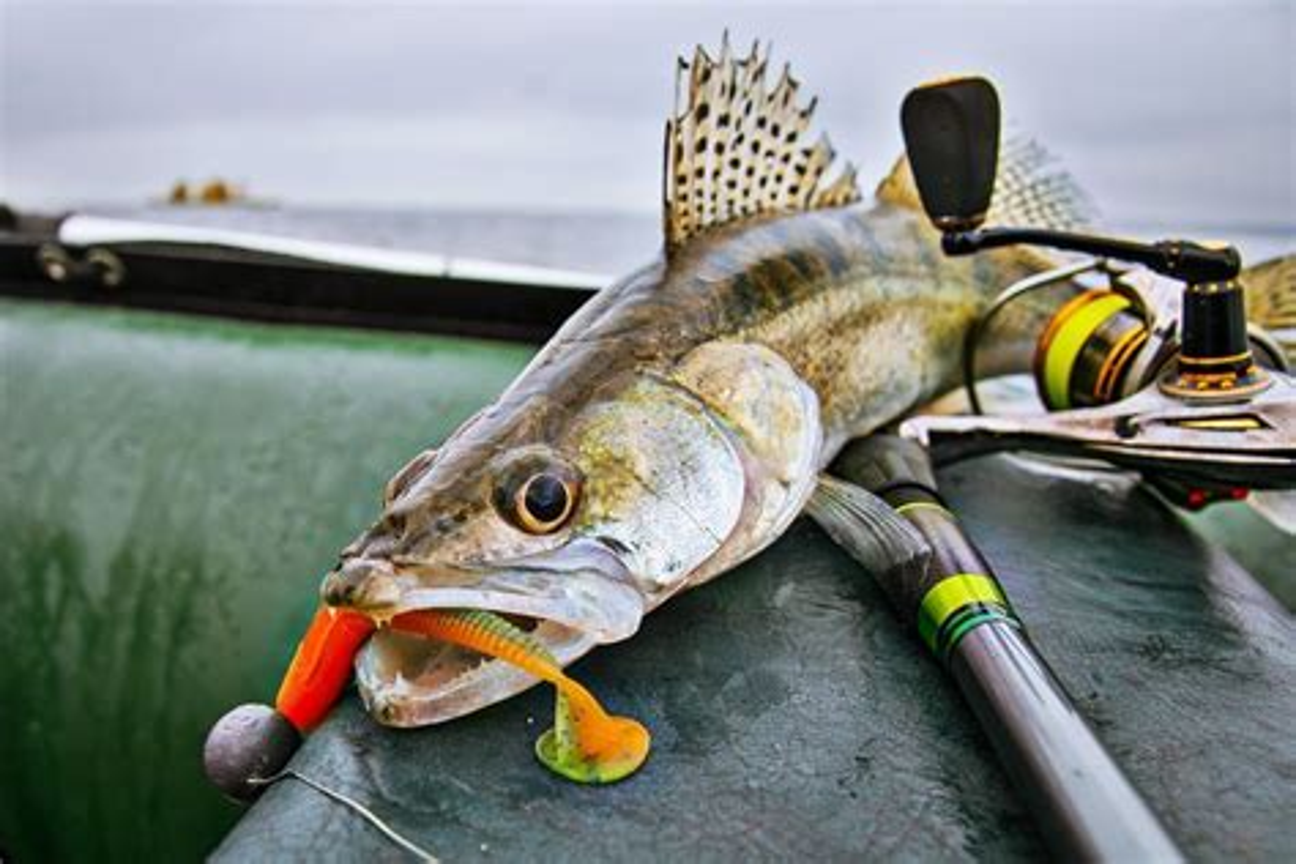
Operator: Compute the depth of the orange soft plastic lure near column 488, row 635 in camera coordinates. Reply in plain English.
Robot: The orange soft plastic lure near column 488, row 635 is at a depth of 12.9 in.
